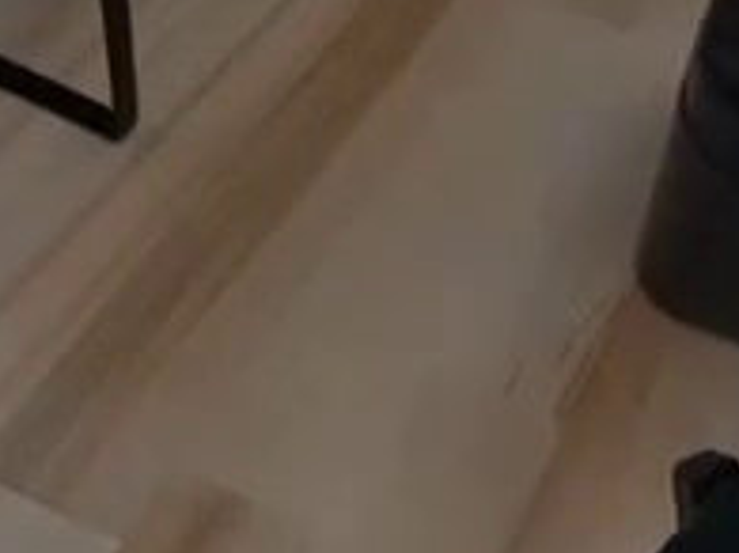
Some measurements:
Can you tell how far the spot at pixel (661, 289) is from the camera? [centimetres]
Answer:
40.7
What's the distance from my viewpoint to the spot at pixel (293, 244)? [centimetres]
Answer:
41.9
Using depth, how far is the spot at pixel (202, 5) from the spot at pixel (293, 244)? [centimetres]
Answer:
11.0
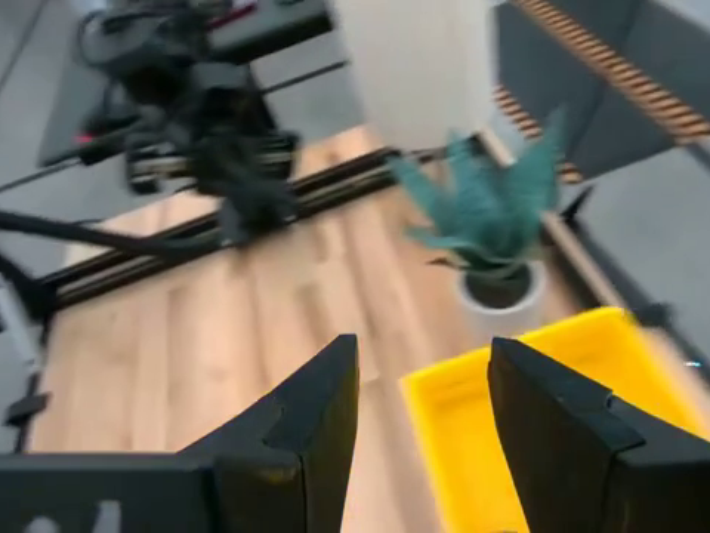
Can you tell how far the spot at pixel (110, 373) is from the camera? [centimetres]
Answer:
70.3
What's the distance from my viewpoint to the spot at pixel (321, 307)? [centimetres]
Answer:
67.2
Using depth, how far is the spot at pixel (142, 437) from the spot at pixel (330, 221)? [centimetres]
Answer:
39.8
